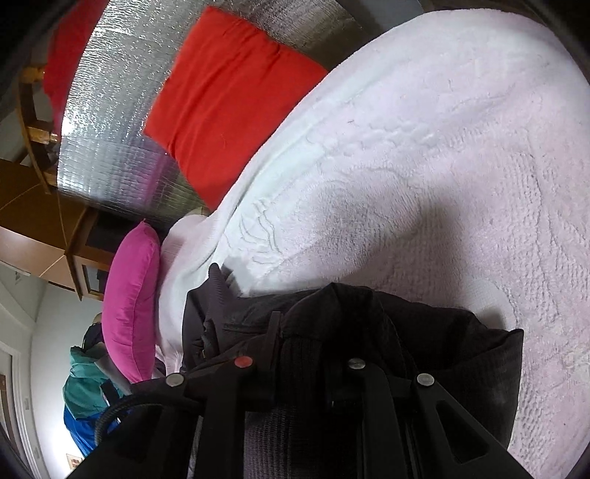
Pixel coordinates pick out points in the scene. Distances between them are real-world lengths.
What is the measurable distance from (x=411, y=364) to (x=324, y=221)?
117mm

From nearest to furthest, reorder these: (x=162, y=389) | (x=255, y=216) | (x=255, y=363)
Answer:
(x=162, y=389)
(x=255, y=363)
(x=255, y=216)

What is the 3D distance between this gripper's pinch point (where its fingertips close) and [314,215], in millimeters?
89

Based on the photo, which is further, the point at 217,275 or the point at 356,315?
the point at 217,275

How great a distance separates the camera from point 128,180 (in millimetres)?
548

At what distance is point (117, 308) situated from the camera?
12.93 inches

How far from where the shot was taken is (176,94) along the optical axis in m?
0.326

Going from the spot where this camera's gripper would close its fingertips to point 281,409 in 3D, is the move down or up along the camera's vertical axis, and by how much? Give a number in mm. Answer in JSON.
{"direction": "down", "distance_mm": 22}

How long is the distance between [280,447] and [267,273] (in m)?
0.159

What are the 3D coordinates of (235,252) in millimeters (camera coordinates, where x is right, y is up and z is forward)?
(-81, 10, 276)

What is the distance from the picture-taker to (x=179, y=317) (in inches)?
14.30

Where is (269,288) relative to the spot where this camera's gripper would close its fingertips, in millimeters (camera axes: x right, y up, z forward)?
(-28, 10, 73)

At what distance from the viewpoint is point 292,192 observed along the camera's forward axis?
210mm

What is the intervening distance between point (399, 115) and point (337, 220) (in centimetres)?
9.9

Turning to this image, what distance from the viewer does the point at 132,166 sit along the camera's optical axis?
0.512 m

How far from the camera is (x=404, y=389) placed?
7.0cm

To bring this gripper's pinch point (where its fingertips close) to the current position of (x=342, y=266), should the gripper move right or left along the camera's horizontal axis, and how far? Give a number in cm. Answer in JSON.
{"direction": "right", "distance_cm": 2.7}

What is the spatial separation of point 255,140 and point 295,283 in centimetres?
26.6

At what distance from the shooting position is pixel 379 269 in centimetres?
12.4

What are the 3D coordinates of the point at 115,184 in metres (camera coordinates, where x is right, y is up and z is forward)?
(-0.614, 0.251, 0.535)

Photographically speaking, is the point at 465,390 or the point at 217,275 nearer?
the point at 465,390

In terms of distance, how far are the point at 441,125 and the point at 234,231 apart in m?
0.266

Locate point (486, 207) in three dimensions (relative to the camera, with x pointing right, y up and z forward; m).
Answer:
(0.094, 0.026, 0.081)

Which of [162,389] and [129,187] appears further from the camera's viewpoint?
[129,187]

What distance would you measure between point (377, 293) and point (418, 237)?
3.8cm

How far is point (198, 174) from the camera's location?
0.407 meters

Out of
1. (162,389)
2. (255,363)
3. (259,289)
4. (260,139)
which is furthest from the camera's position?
(260,139)
